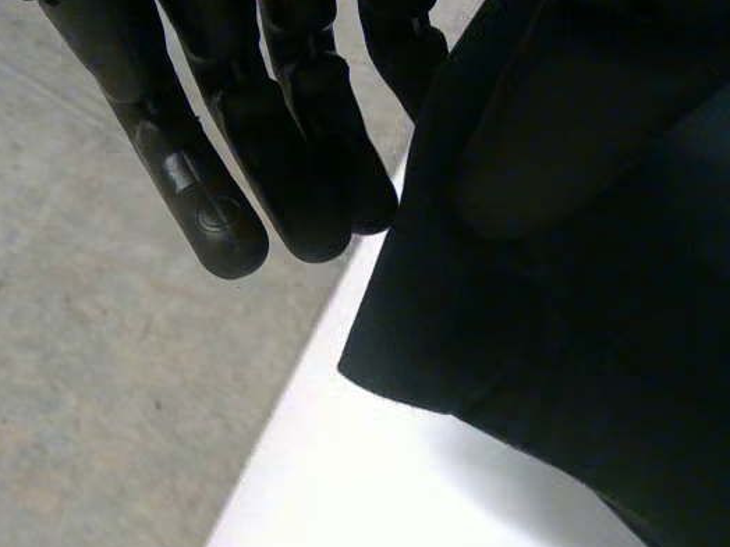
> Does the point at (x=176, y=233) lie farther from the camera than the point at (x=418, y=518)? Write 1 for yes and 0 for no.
1
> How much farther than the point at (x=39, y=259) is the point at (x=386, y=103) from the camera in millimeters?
138
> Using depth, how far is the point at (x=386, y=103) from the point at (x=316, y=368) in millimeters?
299
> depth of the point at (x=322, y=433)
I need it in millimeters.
426
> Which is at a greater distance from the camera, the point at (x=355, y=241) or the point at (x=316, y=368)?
point at (x=355, y=241)
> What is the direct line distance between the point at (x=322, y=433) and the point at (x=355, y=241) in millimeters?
225
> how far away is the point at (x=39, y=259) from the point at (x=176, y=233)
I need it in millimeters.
113
